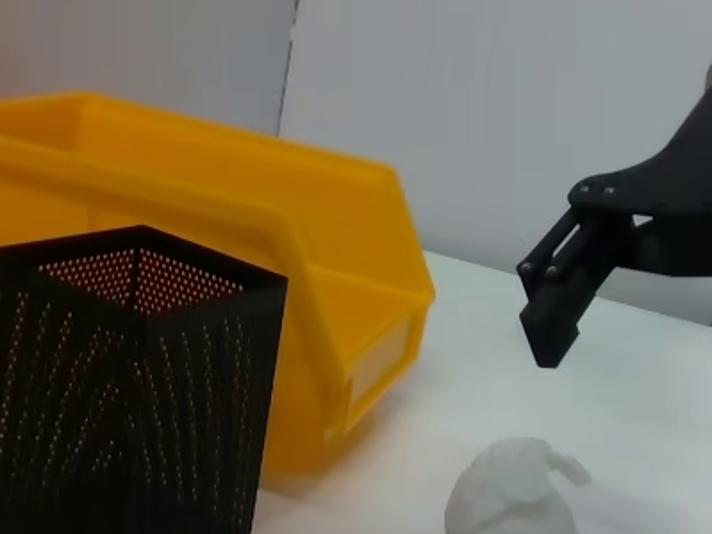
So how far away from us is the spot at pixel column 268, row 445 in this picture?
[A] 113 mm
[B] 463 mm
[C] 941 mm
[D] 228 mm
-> B
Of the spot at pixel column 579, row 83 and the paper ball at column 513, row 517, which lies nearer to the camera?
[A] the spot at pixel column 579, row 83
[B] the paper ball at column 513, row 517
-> B
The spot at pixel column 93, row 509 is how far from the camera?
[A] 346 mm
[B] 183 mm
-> A
